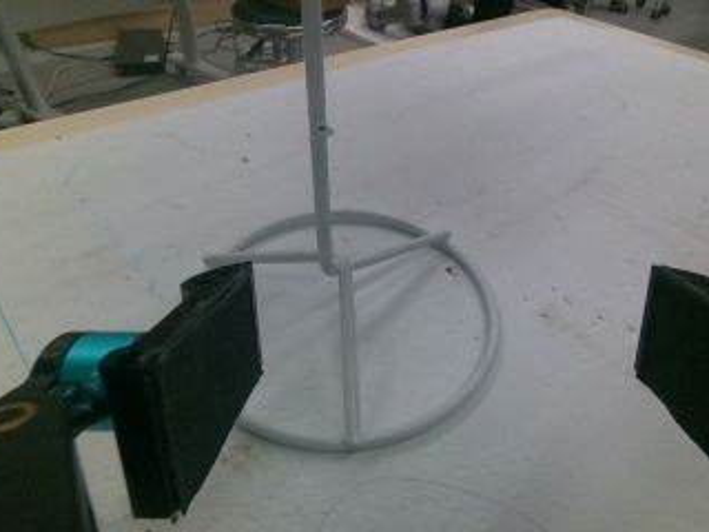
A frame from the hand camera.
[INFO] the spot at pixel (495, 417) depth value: 0.182 metres.
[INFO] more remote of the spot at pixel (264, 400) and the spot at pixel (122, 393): The spot at pixel (264, 400).
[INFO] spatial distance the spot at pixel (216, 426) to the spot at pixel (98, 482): 0.114 metres.
